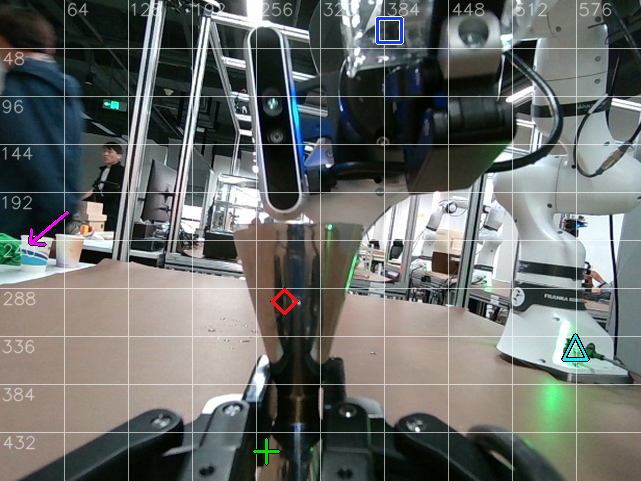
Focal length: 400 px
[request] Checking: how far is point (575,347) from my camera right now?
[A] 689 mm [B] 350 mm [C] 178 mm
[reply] A
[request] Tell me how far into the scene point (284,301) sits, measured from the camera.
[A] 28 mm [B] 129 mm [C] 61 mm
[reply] B
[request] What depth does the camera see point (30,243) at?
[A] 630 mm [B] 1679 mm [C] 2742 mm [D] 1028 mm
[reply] D
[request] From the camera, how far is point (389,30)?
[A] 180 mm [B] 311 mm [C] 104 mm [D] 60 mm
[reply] A
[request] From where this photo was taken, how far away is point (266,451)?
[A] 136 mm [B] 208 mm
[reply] A
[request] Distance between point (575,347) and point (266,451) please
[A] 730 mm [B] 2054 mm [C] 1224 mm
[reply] A
